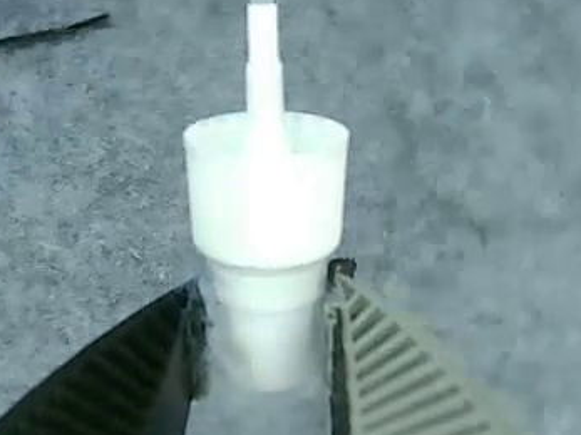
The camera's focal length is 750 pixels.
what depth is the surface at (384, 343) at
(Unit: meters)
around 0.11 meters
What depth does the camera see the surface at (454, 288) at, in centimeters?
around 18 centimeters
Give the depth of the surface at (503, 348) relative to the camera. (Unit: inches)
around 8 inches
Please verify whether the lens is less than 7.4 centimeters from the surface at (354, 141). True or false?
false
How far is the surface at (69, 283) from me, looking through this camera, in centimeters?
around 18 centimeters
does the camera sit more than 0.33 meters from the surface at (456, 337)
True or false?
false
